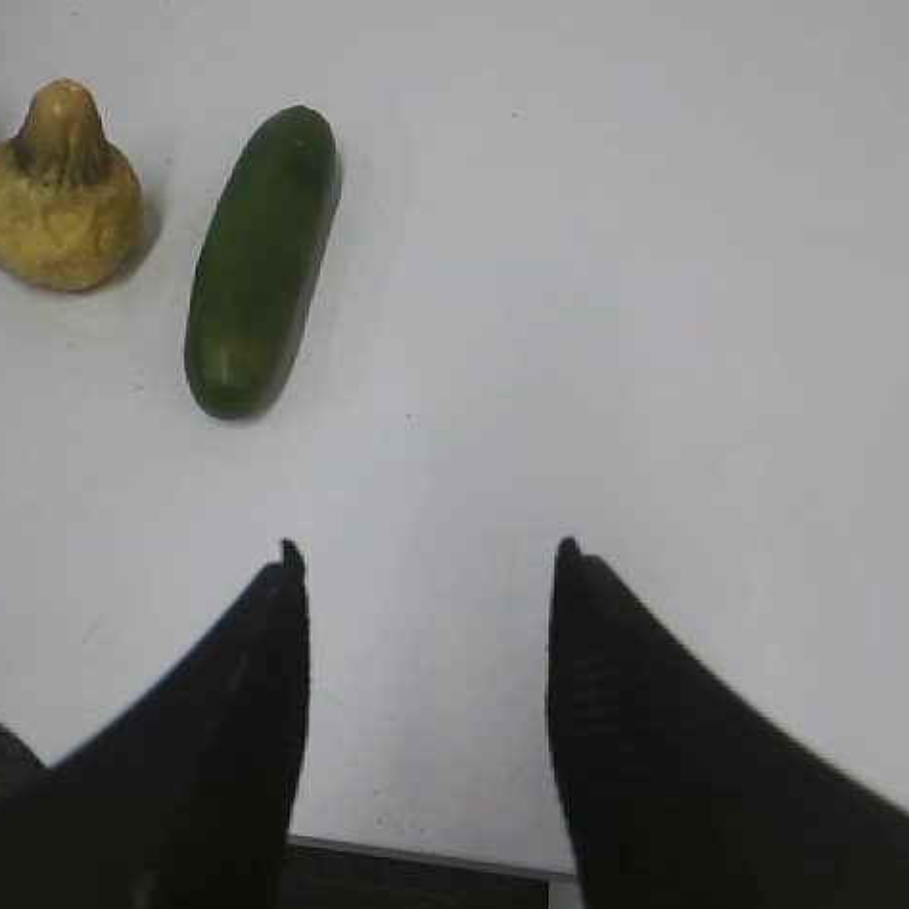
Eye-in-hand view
Looking through the camera, the dark green cucumber at <257, 263> is about 15.5 inches away.
